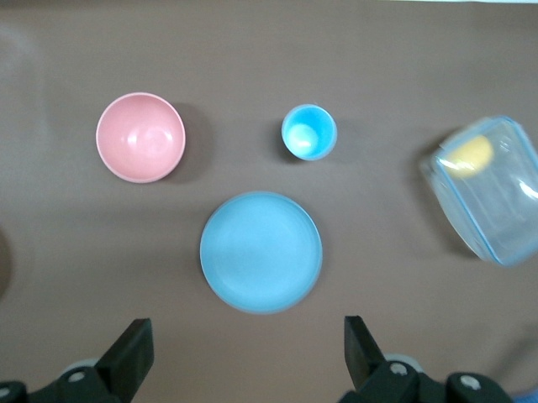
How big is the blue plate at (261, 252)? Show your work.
Real size ~ 20.5 cm
Edges: (199, 252), (322, 252)
Size in pixels = 322 - 199 = 123 px
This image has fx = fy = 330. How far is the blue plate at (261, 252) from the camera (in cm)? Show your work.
Distance = focal length * real size / size in pixels = 330 * 20.5 / 123 = 55.0 cm
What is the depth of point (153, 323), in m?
0.555
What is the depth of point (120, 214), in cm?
54.7
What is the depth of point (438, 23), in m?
0.533
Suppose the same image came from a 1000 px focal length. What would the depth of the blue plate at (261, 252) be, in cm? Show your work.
Distance = focal length * real size / size in pixels = 1000 * 20.5 / 123 = 166.7 cm
